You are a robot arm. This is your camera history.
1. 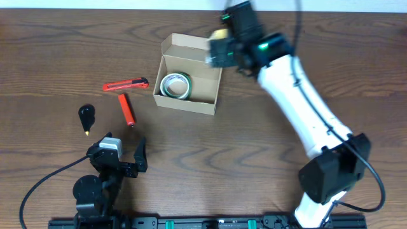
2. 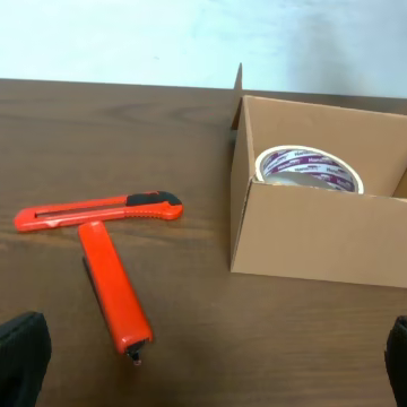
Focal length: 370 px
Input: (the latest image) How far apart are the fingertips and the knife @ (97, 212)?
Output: About 26.8 cm.
